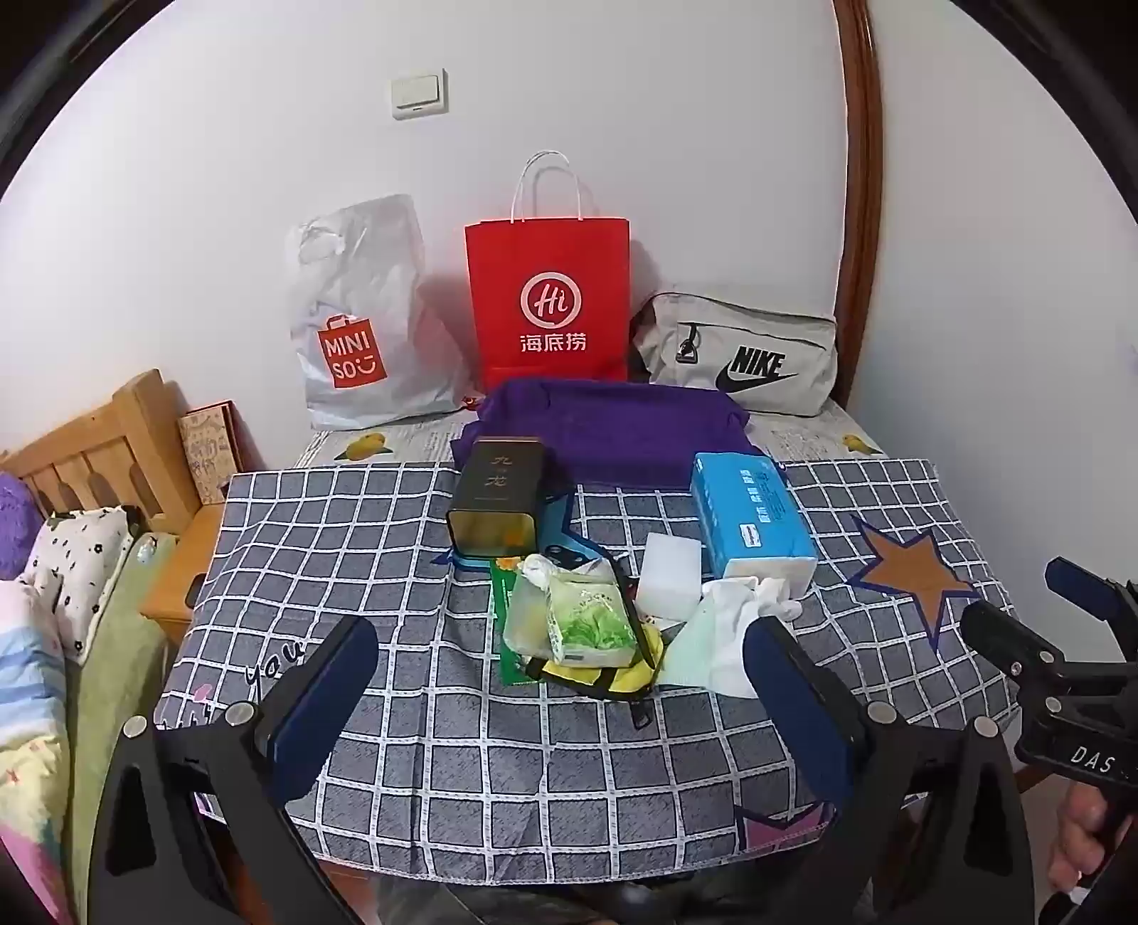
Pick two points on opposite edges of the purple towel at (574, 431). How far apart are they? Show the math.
True size ≈ 35.4 cm
Edge pixels: (468, 424), (749, 443)
Apparent size = √((749 − 468)² + (443 − 424)²) = 282 px
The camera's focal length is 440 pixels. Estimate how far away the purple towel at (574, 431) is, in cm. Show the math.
Distance from the camera = focal length × true size / apparent size = 440 × 35.4 / 282 = 55.2 cm
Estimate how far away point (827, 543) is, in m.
0.408
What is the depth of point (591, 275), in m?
0.555
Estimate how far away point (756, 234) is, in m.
0.637
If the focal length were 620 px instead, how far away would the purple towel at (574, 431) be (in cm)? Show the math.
Distance from the camera = focal length × true size / apparent size = 620 × 35.4 / 282 = 77.8 cm
